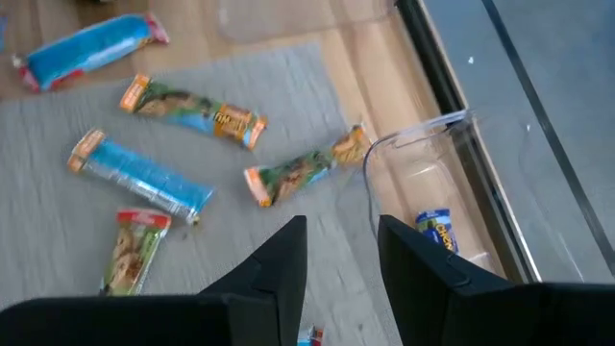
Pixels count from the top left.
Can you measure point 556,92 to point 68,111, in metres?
I get 2.380 m.
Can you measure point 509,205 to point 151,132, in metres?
I get 0.399 m.
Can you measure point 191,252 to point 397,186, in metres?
I get 0.223 m.
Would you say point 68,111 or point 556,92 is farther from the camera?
It's point 556,92.
